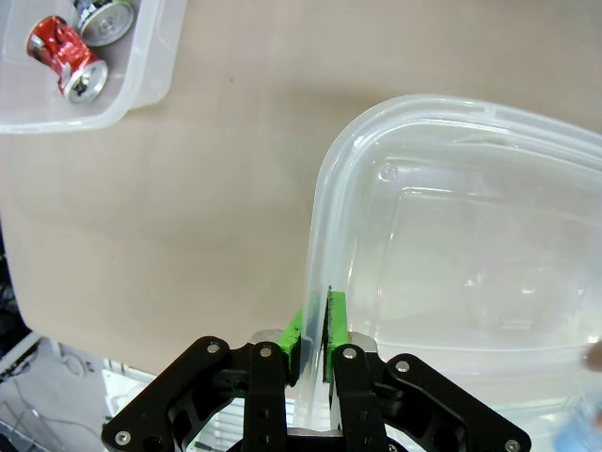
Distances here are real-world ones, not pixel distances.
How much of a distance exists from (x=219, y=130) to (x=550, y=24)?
13.60 inches

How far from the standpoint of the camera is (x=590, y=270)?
25.1 cm

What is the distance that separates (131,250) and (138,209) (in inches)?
1.83

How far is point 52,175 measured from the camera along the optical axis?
12.16 inches

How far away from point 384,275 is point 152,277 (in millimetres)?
233

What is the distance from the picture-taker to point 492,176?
0.24m

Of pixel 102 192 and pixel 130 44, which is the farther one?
pixel 102 192

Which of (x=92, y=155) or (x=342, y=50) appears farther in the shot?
(x=92, y=155)

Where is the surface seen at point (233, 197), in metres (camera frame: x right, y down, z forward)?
(-0.061, -0.030, 0.303)

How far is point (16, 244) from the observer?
342mm

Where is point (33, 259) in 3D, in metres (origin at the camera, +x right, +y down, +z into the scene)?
(-0.348, 0.037, 0.346)

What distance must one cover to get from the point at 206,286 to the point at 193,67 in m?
0.21

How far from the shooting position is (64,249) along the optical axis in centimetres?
33.6

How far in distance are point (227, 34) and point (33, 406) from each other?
116.61 inches

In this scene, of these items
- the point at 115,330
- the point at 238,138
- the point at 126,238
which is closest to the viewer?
the point at 238,138

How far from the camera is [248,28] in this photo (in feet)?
0.84

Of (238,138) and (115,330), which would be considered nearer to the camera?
(238,138)

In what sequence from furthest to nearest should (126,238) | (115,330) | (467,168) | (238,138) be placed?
(115,330)
(126,238)
(238,138)
(467,168)

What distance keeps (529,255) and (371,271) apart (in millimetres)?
148

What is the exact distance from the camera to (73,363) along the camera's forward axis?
1.56m

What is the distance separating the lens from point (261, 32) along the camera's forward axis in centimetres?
25.7

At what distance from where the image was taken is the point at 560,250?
9.90 inches

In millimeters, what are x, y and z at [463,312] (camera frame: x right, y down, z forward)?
(145, 72, 276)
